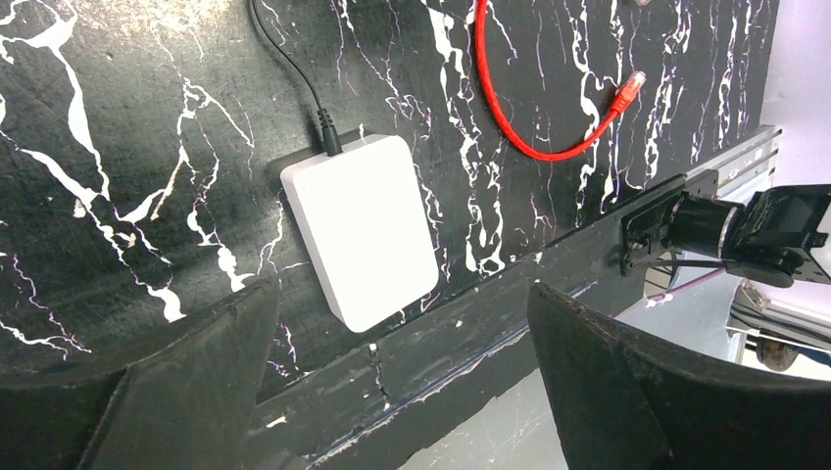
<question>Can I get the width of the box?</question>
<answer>7.2 cm</answer>
